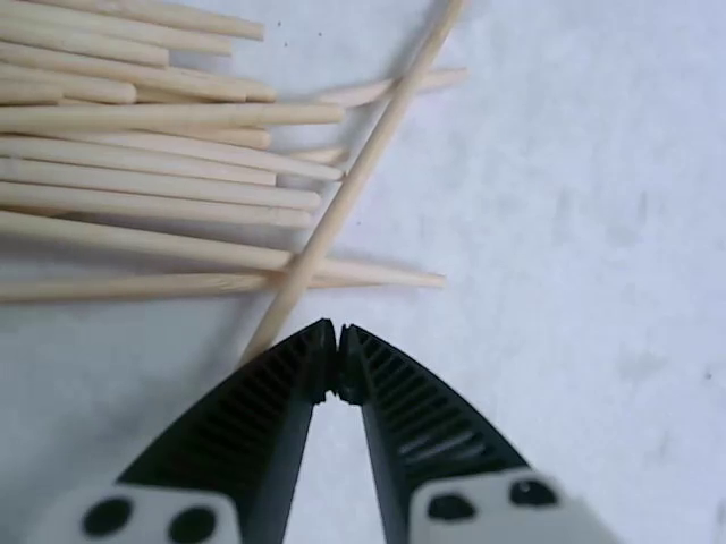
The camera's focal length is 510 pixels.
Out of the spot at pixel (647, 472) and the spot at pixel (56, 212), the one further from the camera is the spot at pixel (647, 472).
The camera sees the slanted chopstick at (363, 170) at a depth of 15.8 centimeters.
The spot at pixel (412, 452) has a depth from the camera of 9.0 centimeters.
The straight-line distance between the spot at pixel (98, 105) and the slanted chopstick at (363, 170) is 7.4 centimeters.
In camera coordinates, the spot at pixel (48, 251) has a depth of 13.6 centimeters.
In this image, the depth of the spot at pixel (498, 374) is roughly 16.7 centimeters.
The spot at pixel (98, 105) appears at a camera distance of 13.6 centimeters.
